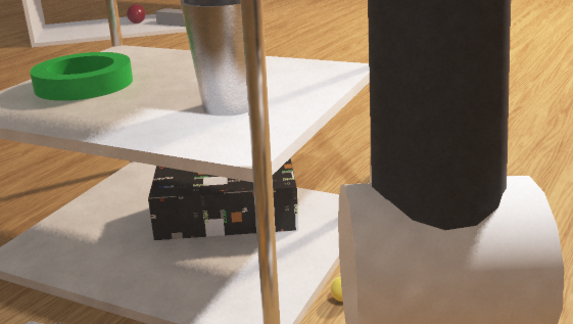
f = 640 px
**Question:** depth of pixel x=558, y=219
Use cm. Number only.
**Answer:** 79.4

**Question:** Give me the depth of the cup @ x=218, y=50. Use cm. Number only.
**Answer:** 58.3

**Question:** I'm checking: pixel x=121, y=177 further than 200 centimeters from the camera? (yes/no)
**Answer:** no

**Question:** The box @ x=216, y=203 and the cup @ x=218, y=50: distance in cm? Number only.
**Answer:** 22.3

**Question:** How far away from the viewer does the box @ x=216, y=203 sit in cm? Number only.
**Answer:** 74.5

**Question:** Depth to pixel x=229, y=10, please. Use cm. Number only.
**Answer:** 56.5

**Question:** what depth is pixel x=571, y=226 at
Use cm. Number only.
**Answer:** 77.8

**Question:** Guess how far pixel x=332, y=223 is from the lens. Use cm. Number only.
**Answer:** 78.1

